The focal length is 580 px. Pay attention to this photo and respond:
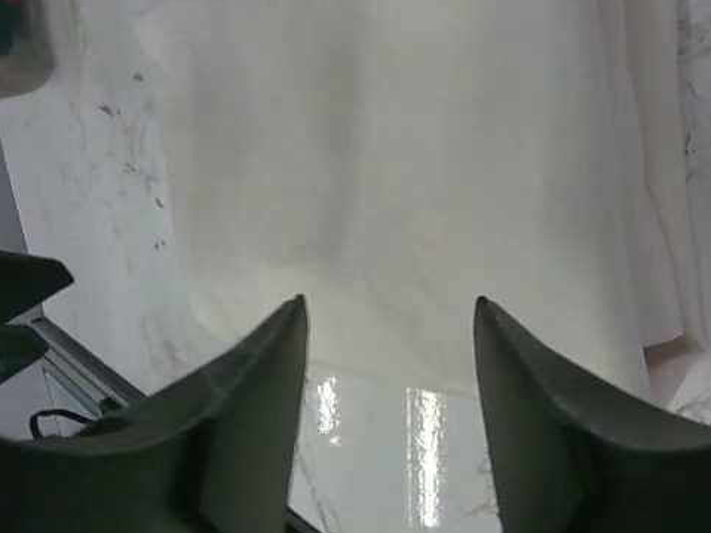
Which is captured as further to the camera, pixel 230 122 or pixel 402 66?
pixel 230 122

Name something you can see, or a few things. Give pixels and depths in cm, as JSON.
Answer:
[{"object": "shirt", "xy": [416, 144], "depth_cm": 21.9}]

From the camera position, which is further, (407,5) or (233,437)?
(407,5)

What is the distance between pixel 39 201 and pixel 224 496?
2.143 ft

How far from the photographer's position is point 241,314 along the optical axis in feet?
1.03

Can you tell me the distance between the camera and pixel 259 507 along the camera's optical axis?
97 millimetres

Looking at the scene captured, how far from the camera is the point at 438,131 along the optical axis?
0.688ft

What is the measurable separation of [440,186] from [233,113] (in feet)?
0.42

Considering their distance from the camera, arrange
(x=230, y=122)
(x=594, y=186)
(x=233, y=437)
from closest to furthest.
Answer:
(x=233, y=437)
(x=594, y=186)
(x=230, y=122)

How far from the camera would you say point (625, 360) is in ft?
0.64

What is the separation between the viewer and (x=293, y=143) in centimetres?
26.6

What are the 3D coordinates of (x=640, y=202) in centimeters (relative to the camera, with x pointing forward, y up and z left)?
(19.2, 2.2, -9.8)

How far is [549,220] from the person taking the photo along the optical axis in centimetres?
18.3

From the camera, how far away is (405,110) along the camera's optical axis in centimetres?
21.8

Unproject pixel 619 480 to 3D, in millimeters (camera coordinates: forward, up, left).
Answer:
(52, -20, -24)

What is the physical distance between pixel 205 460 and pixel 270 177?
0.720 feet

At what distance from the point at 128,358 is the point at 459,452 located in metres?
0.40

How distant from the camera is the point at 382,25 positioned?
0.21 m
